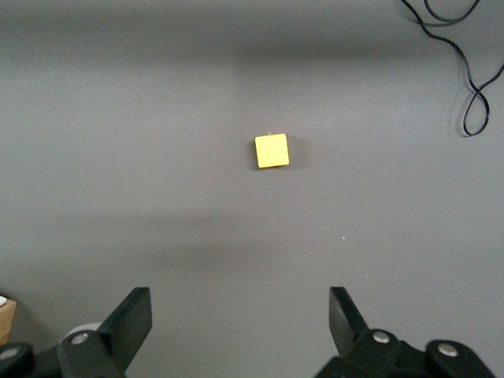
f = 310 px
Question: What's the minimum gripper opening that fits around the small yellow block seen at (272, 150) (m)?
Answer: 0.049m

Question: depth from camera for the small yellow block seen at (272, 150)
Measure in m.
Answer: 0.499m

